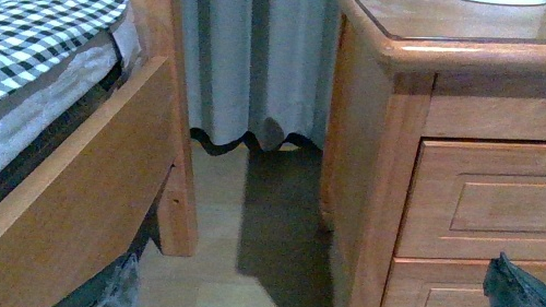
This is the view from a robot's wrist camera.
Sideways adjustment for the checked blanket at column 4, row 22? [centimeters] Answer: left by 24.2 centimeters
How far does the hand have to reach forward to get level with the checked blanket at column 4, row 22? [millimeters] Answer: 320 millimeters
